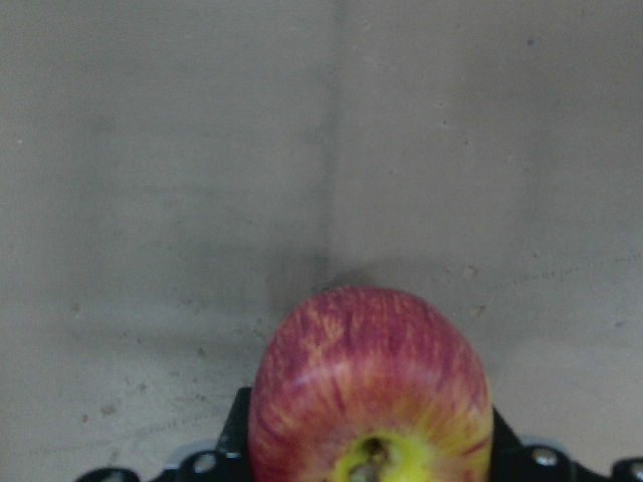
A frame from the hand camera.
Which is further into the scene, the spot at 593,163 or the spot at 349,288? spot at 593,163
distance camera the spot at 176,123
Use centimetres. 15.1
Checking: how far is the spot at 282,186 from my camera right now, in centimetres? 15.4
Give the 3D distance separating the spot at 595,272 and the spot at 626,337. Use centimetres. 2.6
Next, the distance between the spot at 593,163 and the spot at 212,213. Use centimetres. 12.7
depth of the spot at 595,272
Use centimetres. 15.7
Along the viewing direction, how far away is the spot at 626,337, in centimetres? 16.0
